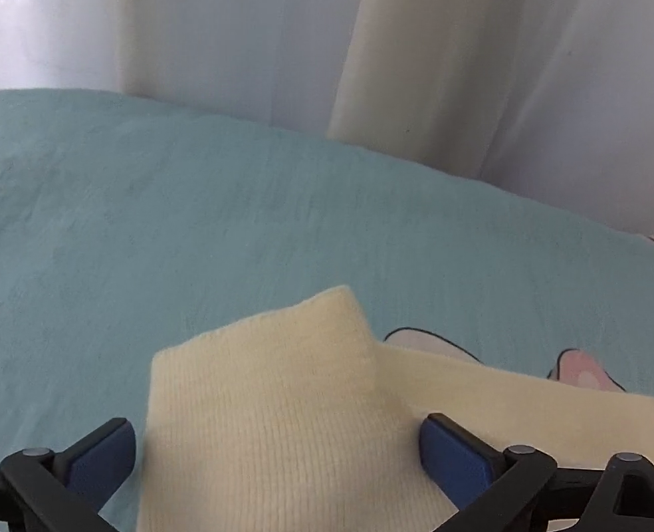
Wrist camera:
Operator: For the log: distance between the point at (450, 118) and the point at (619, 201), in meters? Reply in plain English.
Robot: The estimated distance from the point at (619, 201) to the point at (450, 118) is 0.201 meters.
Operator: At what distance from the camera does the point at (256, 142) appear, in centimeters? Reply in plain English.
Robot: The distance from the camera to the point at (256, 142) is 30.8 centimeters.
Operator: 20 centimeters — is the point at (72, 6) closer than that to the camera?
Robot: no
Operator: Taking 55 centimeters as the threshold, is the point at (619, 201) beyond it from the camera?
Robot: no
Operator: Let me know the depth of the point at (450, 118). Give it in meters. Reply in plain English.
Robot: The point at (450, 118) has a depth from the camera of 0.350 meters.
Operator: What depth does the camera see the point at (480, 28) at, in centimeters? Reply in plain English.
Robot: The camera sees the point at (480, 28) at a depth of 30.3 centimeters.
